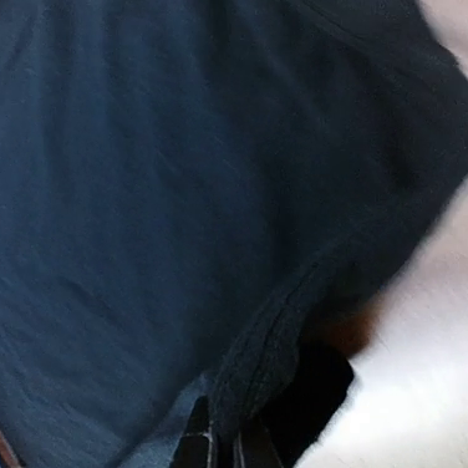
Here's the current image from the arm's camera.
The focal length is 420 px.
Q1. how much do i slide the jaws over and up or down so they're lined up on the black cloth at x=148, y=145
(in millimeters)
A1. The offset is 37 millimetres to the left and 23 millimetres up.

